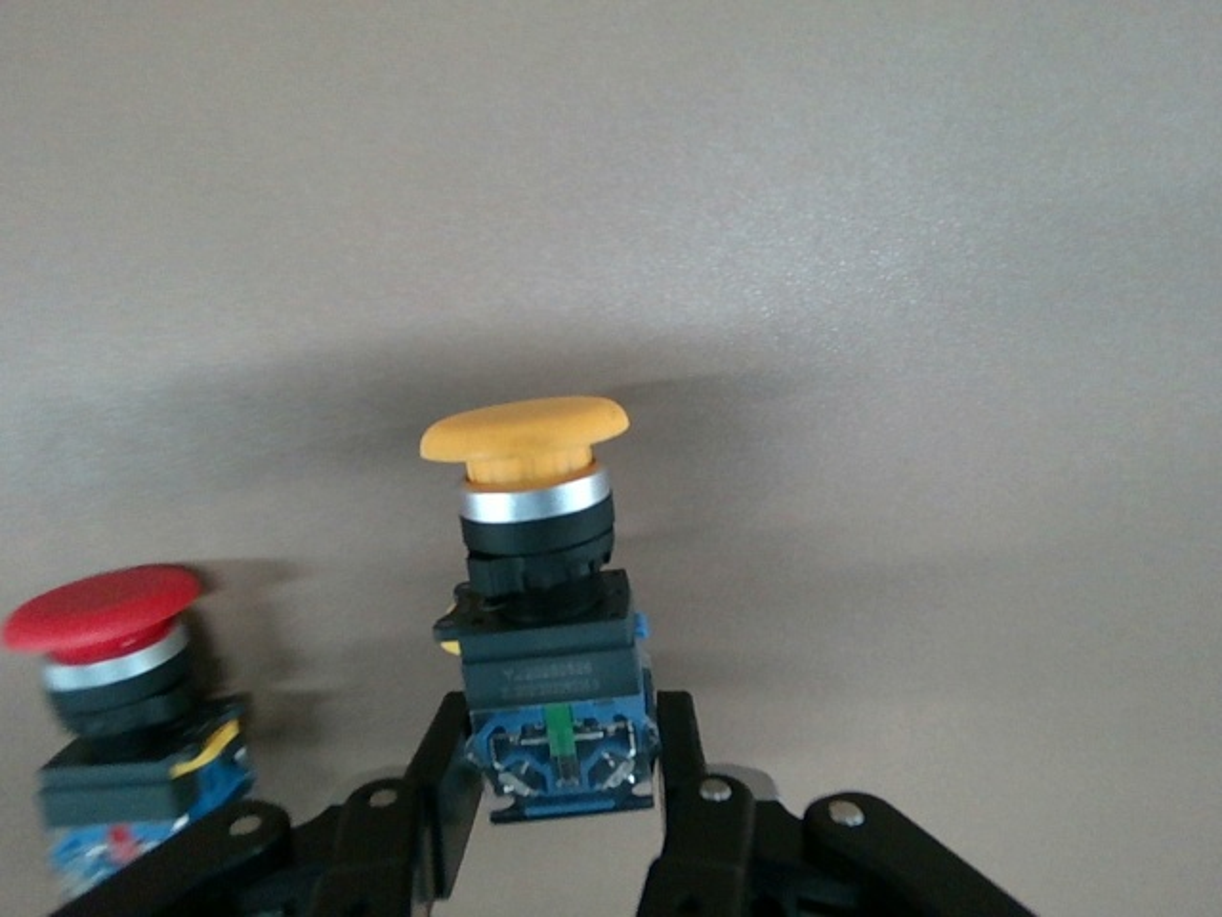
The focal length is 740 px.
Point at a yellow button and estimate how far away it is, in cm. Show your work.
Position in the image: (520, 444)
Endpoints: (429, 458), (624, 431)
Span in pixels = sqrt((624 - 429)**2 + (458 - 431)**2) = 197 px
Actual span ~ 3.7 cm
Depth = focal length * actual span / span in pixels = 740 * 3.7 / 197 = 13.9 cm
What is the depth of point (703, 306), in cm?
17.4
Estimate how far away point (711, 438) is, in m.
0.179
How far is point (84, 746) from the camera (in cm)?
17.5
